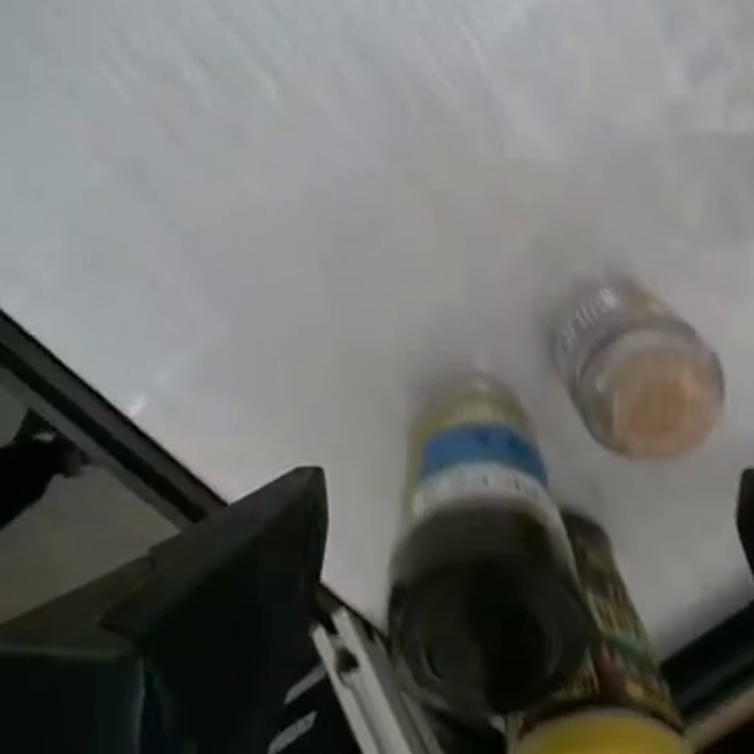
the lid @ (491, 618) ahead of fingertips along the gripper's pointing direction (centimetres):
1.7
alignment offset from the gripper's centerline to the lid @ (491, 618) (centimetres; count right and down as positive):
-0.7, 4.0
